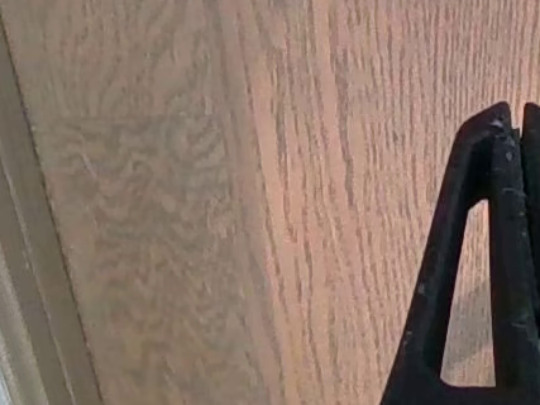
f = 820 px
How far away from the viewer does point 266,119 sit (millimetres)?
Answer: 508 millimetres.
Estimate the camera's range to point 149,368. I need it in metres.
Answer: 0.621 metres.
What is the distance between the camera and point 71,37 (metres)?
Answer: 0.502 metres.
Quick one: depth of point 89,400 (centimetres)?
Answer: 62.3 centimetres.
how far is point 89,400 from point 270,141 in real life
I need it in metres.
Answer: 0.241 metres.
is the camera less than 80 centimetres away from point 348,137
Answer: Yes.
